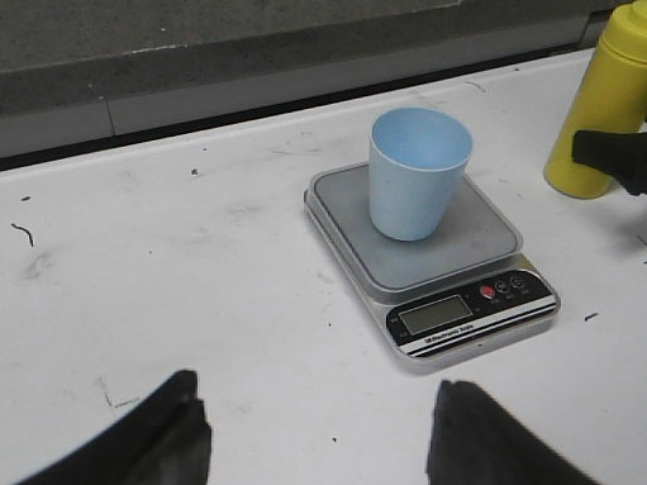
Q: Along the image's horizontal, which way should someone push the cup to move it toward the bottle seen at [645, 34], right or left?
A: right
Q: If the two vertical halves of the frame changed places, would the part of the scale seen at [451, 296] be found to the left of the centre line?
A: yes
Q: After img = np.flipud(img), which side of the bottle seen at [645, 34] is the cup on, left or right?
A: left
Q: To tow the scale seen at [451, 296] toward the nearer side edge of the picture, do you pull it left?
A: no
